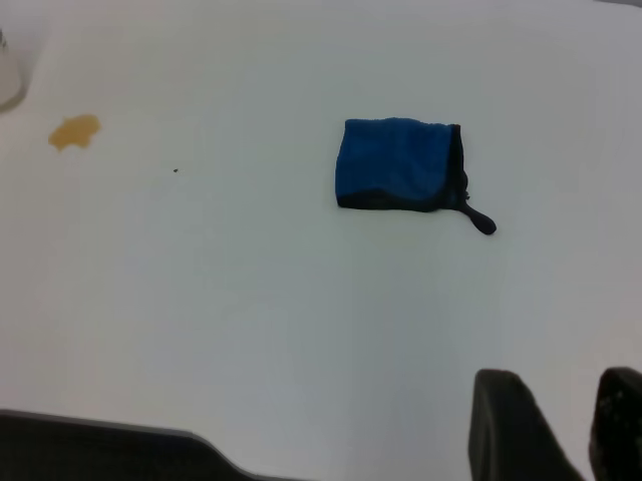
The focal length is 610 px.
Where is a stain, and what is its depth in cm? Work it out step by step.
Pixel: (76, 130)
Opposite edges: (50, 135), (99, 129)
Size in the image = √((99 - 50)² + (135 - 129)²) = 49 px
Physical size ≈ 4.8 cm
Distance from the camera = focal length × physical size / size in the image = 610 × 4.8 / 49 = 59.8 cm
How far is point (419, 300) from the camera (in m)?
0.526
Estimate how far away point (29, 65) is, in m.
0.669
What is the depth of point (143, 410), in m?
0.472
